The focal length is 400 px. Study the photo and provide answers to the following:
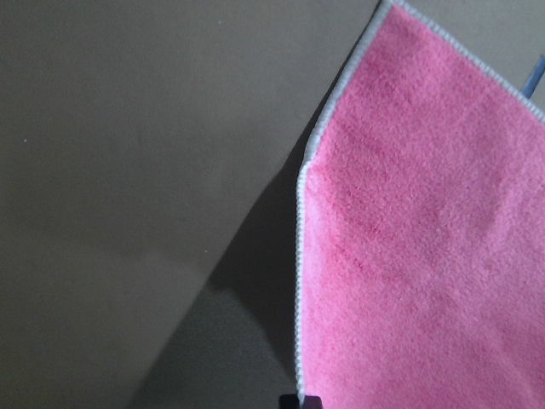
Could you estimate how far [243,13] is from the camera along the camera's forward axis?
0.669 ft

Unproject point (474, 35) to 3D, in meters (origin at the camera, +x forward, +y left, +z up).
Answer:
(0.237, -0.121, 0.103)

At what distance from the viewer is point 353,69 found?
221 mm

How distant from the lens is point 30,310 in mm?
193

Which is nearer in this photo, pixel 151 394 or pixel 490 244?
pixel 151 394

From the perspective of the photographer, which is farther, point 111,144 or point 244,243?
point 244,243

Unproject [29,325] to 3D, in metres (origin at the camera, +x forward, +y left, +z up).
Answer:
(0.193, 0.119, -0.058)

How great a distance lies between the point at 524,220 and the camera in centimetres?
25.4

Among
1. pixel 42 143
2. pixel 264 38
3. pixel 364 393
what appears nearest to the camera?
pixel 42 143

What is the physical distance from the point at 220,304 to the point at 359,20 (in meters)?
0.174

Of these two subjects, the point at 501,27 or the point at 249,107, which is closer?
the point at 249,107

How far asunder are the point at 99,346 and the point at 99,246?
0.170ft

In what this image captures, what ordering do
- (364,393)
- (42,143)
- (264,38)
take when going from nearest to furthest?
1. (42,143)
2. (264,38)
3. (364,393)

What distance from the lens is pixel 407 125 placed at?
0.229 meters

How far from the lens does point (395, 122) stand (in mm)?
228

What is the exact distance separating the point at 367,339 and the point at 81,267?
0.528 ft

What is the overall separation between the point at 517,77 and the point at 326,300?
184 millimetres

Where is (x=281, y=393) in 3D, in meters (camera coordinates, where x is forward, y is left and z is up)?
(0.230, -0.005, -0.108)

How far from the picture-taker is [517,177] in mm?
249

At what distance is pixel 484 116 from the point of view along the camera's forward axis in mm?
242

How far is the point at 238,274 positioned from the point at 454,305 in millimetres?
137

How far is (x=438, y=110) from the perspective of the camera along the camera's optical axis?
0.234m

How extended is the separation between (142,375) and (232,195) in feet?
0.348
